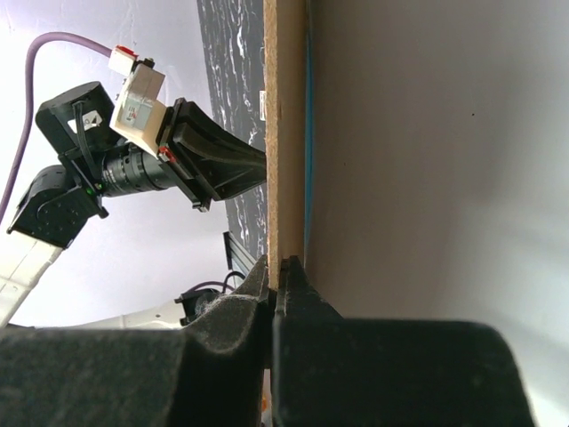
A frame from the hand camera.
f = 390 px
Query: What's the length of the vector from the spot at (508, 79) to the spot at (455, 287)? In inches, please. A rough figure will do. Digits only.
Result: 5
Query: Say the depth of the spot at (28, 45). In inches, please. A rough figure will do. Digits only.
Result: 27
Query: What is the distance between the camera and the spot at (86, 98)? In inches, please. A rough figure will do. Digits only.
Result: 15
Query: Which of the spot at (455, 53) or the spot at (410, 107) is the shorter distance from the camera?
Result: spot at (455, 53)
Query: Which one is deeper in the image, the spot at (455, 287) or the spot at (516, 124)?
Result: spot at (455, 287)
